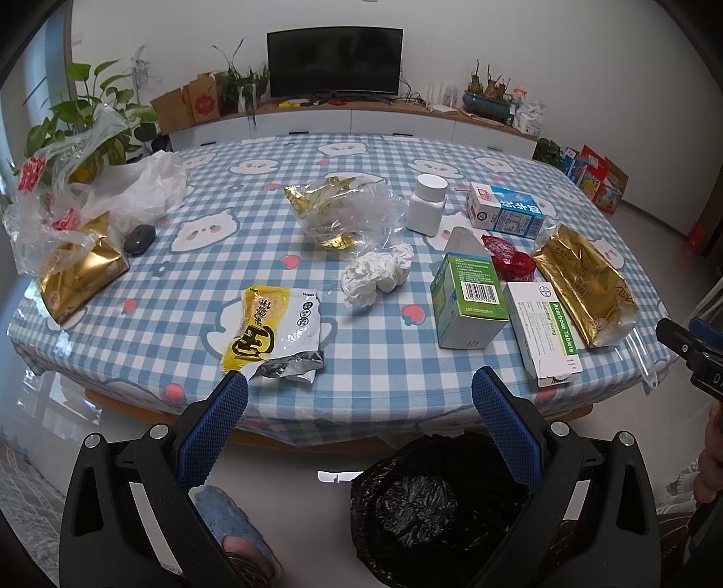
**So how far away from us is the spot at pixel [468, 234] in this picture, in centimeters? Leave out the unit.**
26.6

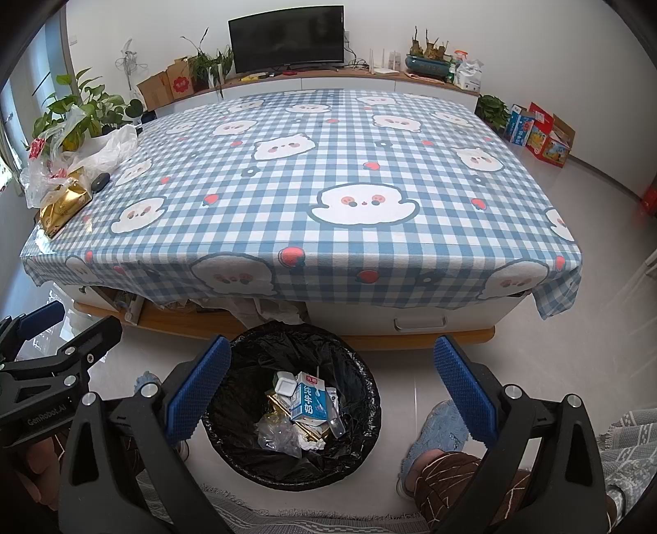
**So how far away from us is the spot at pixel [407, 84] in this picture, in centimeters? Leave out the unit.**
119.7

